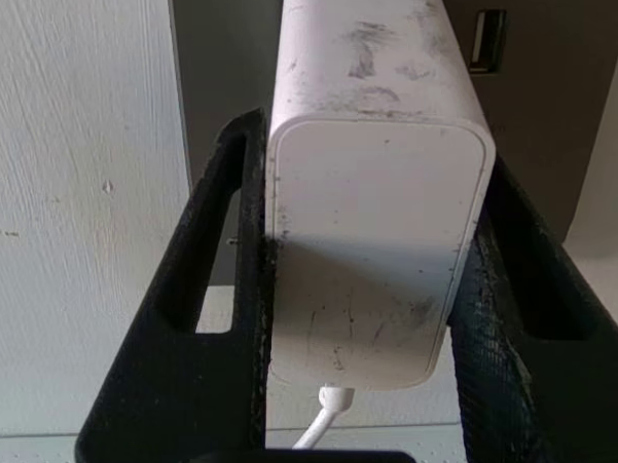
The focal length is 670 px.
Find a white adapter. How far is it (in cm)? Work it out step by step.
Location: (380, 141)
Edge pixels: (267, 176), (485, 189)
Apparent size = sqrt((485 - 267)^2 + (189 - 176)^2) = 218 px
Real size: about 3.1 cm
Distance = focal length * real size / apparent size = 670 * 3.1 / 218 = 9.5 cm
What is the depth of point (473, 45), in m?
0.14
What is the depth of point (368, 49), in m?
0.10
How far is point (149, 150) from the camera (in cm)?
16.0
